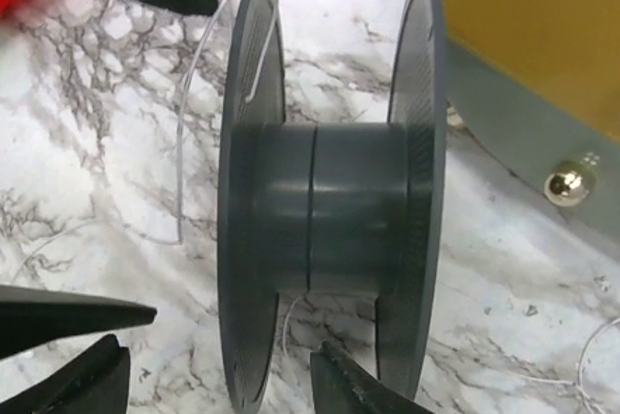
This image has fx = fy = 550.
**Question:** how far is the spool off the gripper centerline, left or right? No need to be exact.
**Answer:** right 4 centimeters

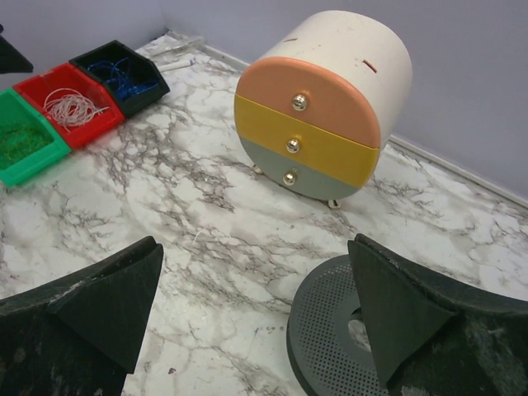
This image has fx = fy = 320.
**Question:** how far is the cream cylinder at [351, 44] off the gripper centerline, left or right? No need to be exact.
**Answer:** right 12 centimeters

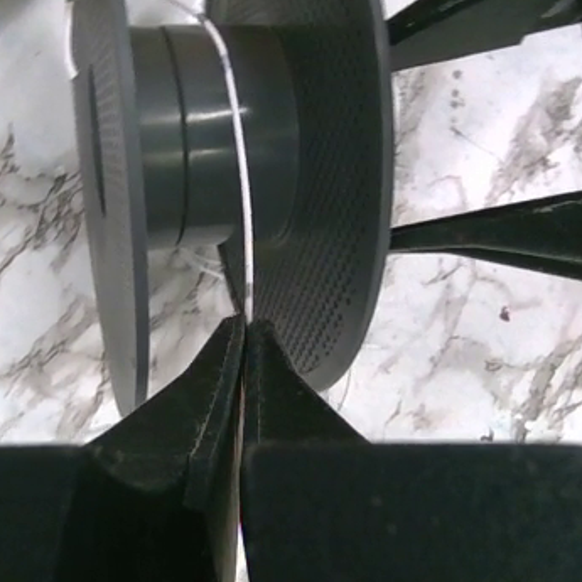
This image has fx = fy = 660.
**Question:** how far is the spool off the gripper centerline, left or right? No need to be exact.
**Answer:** right 1 centimeter

